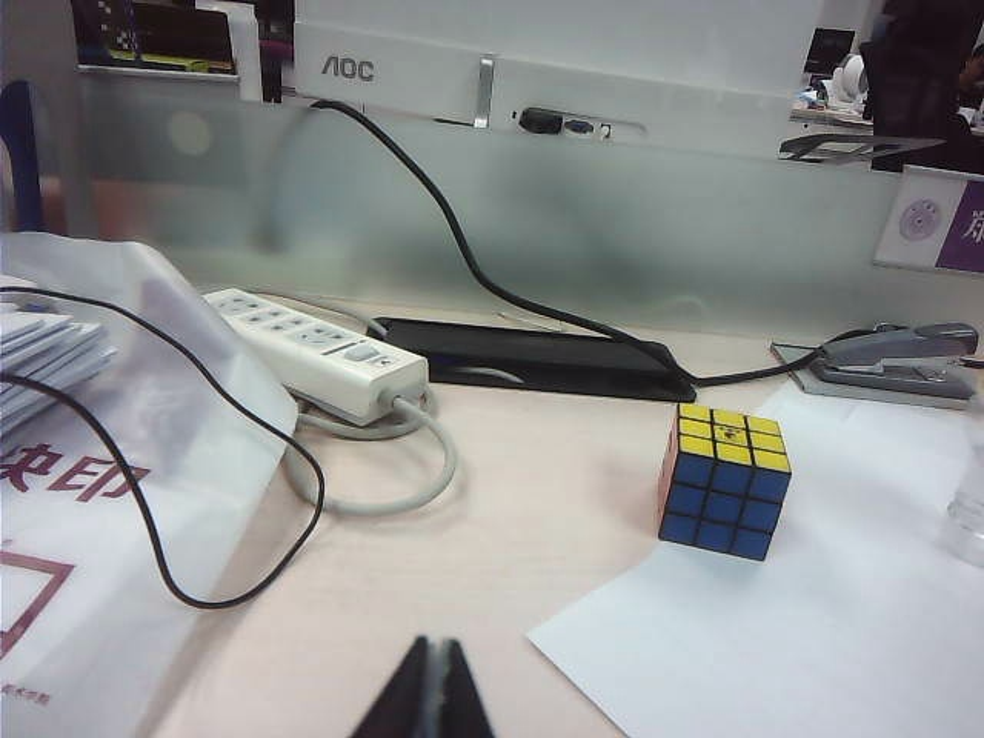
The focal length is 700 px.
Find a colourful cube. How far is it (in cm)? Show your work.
Location: (724, 478)
Edges: (710, 549), (739, 414)
Size in the image = sqrt((739 - 710)^2 + (549 - 414)^2) = 138 px
Real size: about 7.7 cm
Depth = focal length * real size / size in the image = 700 * 7.7 / 138 = 39.1 cm
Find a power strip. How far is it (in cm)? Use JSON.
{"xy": [314, 352], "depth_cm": 44.3}
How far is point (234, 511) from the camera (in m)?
0.32
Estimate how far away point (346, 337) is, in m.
0.47
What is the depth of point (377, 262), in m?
0.63
